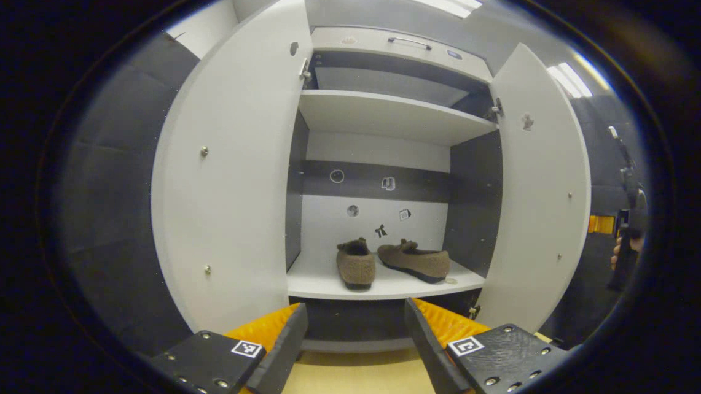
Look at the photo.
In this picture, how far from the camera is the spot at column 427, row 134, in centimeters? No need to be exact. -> 56 centimeters
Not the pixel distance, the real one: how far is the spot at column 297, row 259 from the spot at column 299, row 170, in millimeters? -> 302 millimeters
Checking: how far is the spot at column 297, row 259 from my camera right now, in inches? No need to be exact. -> 22 inches
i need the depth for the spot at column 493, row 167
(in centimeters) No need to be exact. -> 42 centimeters
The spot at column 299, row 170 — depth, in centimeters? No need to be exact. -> 54 centimeters
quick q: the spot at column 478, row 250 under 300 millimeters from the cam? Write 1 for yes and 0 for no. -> 0
